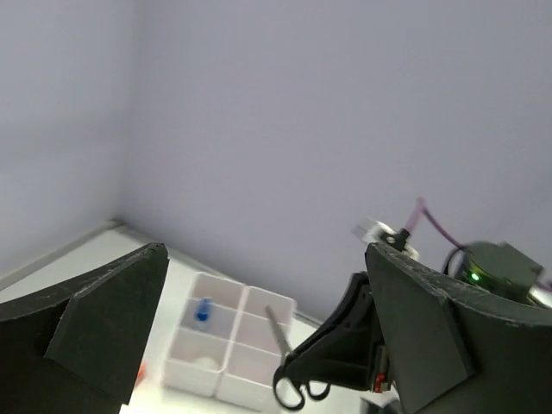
Input: My fingers vs the black scissors near (296,384): how far apart, left to right? Answer in a sentence.
Output: It's 0.9 in to the right.
